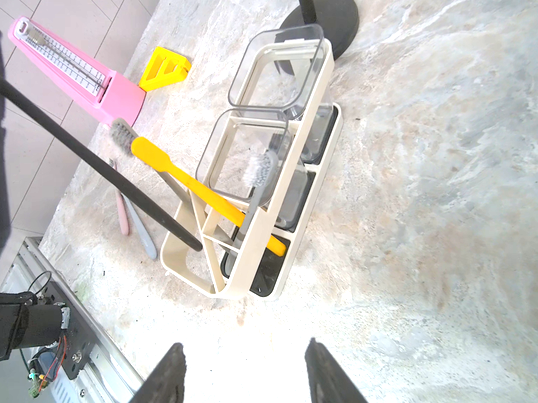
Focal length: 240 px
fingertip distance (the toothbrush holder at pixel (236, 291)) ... 9.0 cm
